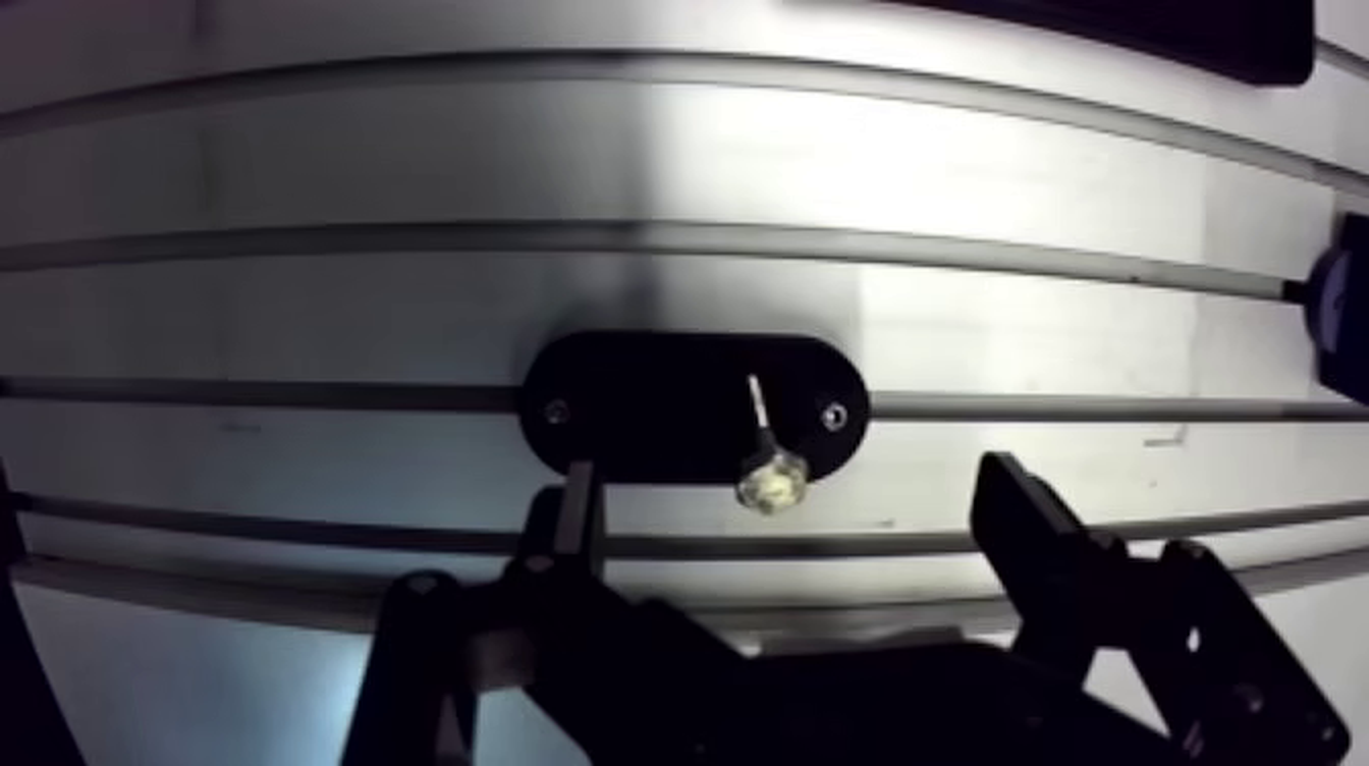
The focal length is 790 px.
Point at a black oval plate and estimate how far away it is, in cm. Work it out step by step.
Pixel: (652, 408)
Edges: (520, 408), (868, 408)
Apparent size = 868 - 520 = 348 px
Real size ≈ 10.3 cm
Depth = focal length * real size / apparent size = 790 * 10.3 / 348 = 23.4 cm
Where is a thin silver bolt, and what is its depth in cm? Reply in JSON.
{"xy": [769, 453], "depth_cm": 19.4}
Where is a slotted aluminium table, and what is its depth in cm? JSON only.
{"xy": [408, 286], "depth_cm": 22.4}
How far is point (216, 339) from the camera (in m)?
0.23
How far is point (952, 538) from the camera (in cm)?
25.9
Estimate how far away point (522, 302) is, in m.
0.23
